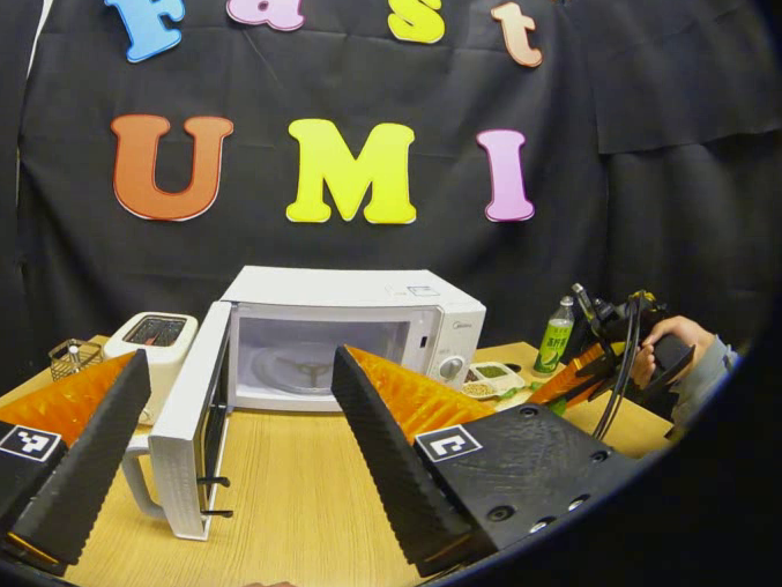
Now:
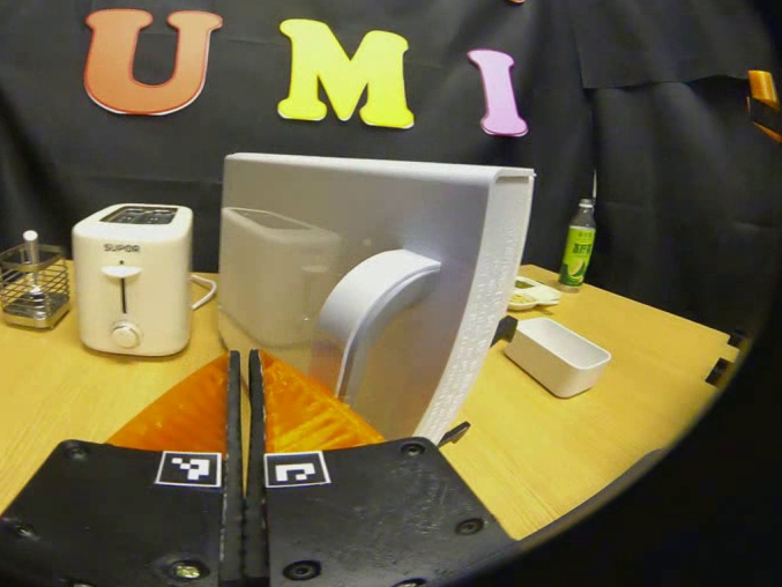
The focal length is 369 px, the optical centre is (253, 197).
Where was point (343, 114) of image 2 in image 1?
[347, 215]
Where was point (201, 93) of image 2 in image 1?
[217, 199]
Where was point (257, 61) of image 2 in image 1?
[267, 166]
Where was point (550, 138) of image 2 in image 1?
[559, 216]
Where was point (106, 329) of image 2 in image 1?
hidden
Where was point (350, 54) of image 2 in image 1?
[355, 153]
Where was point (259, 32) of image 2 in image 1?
[268, 136]
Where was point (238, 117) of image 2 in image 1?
[251, 221]
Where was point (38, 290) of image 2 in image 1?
hidden
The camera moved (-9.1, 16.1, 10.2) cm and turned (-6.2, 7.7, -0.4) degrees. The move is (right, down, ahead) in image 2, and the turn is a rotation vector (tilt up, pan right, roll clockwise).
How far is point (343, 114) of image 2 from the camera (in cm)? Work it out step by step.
In image 1: (347, 215)
Lens distortion: too large to triangulate
Estimated depth ≈ 81.0 cm
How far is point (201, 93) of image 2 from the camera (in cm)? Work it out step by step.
In image 1: (217, 199)
Lens distortion: too large to triangulate
Estimated depth ≈ 76.0 cm
